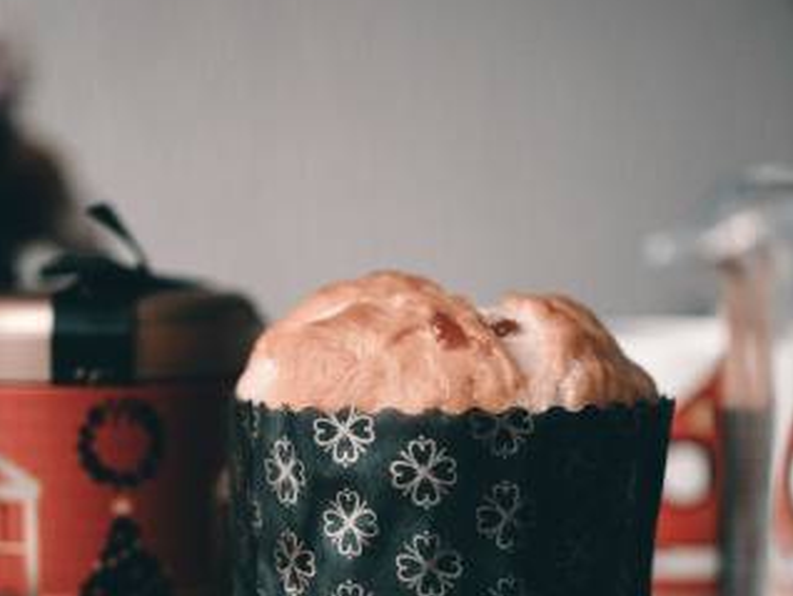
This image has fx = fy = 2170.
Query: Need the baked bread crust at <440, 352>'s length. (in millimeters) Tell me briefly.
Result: In real life, the baked bread crust at <440, 352> is about 90 mm long.
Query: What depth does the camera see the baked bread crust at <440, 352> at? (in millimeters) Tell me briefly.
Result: The range from the camera to the baked bread crust at <440, 352> is 490 mm.
